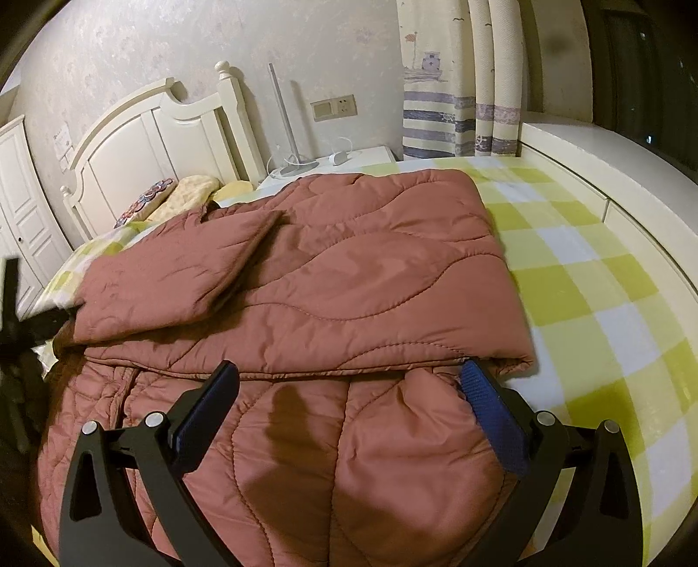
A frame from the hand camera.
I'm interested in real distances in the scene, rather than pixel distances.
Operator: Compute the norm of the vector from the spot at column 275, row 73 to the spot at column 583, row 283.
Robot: 116.0 cm
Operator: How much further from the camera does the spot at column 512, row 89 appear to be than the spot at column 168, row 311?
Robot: 15.3 cm
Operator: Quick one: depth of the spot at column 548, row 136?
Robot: 28.4 cm
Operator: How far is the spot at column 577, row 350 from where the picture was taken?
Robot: 12.9 cm
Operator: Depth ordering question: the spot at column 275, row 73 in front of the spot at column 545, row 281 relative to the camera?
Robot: No
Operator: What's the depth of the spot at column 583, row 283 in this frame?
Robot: 16.4 cm
